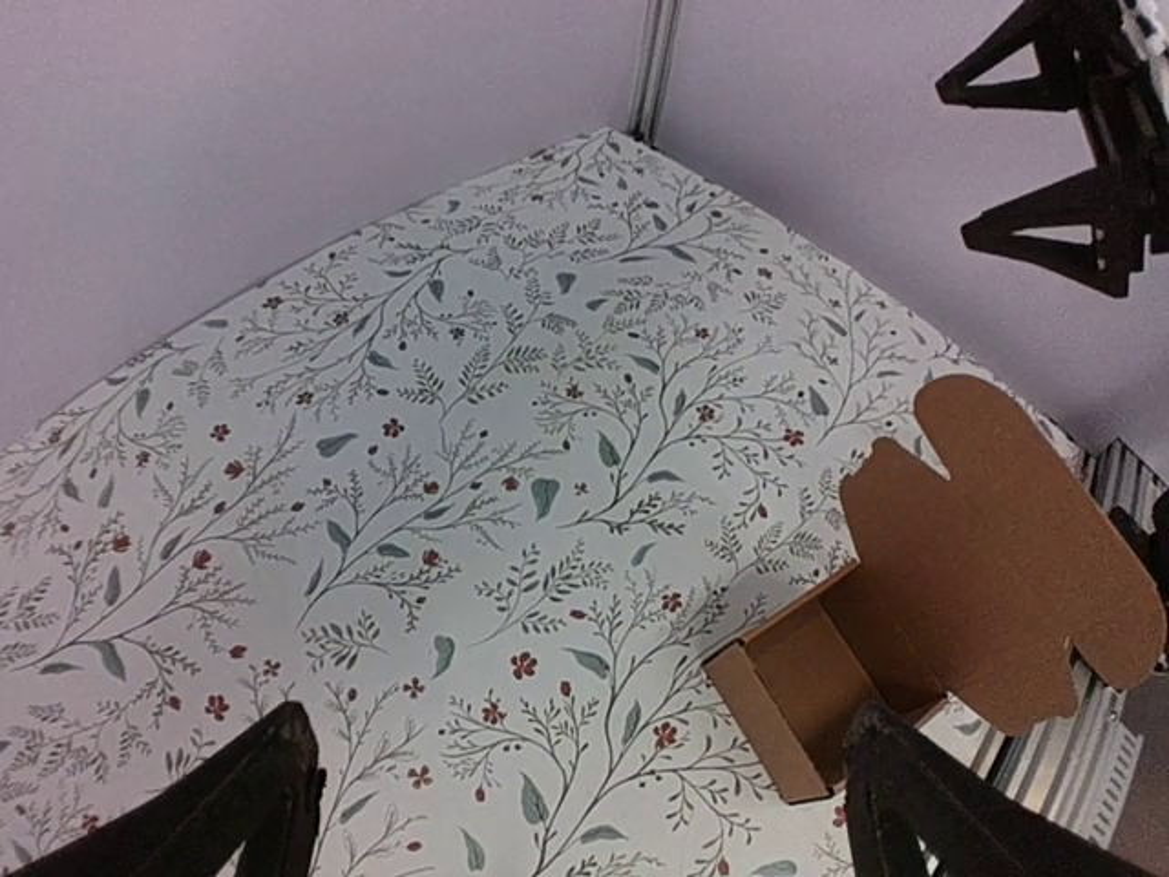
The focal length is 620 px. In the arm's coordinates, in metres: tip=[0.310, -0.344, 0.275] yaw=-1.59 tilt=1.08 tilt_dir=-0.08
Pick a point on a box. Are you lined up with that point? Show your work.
Box: at (992, 570)
Where the gripper would land if it went straight down: (524, 807)
Gap right in the picture ≈ 0.220 m
Gap up in the picture ≈ 0.086 m
Picture right, in the arm's axes = (cos(yaw), sin(yaw)) = (cos(-1.59), sin(-1.59)) = (-0.019, -1.000)
Picture up, in the arm's axes = (-sin(yaw), cos(yaw)) = (1.000, -0.019)
Move = gap right × picture right + gap up × picture up = 0.220 × (-0.019, -1.000) + 0.086 × (1.000, -0.019) = (0.082, -0.222) m
Target = tip + move = (0.310, -0.344) + (0.082, -0.222) = (0.392, -0.566) m
Distance to move = √(0.082² + (-0.222)²) = 0.237 m
Lined up (within 0.02 m)? 0.237 ≥ 0.02, so no
